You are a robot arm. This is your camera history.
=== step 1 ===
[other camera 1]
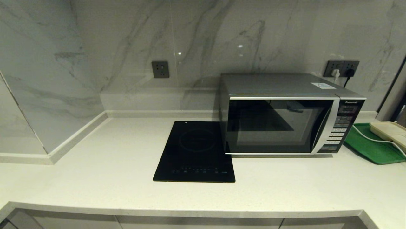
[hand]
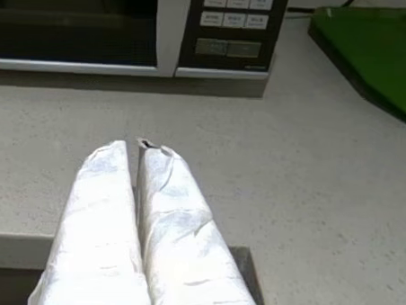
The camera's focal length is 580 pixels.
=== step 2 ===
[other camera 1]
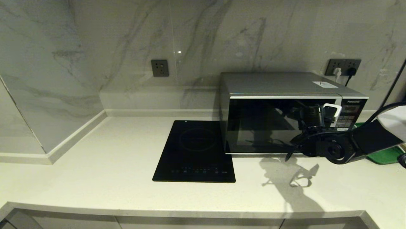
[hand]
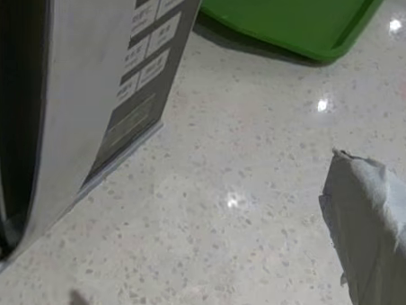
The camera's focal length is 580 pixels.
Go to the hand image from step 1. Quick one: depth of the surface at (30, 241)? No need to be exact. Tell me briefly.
The surface at (30, 241) sits 44 centimetres from the camera.
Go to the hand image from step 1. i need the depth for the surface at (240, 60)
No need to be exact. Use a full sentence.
The image puts the surface at (240, 60) at a depth of 63 centimetres.
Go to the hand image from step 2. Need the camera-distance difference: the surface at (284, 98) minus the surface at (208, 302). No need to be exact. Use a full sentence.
The depth offset of the surface at (284, 98) relative to the surface at (208, 302) is 13 centimetres.
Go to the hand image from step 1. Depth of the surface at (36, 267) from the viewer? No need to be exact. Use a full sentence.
Looking through the camera, the surface at (36, 267) is about 46 centimetres away.
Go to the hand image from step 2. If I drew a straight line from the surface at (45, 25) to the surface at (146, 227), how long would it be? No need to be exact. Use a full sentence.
The actual distance between the surface at (45, 25) and the surface at (146, 227) is close to 22 centimetres.
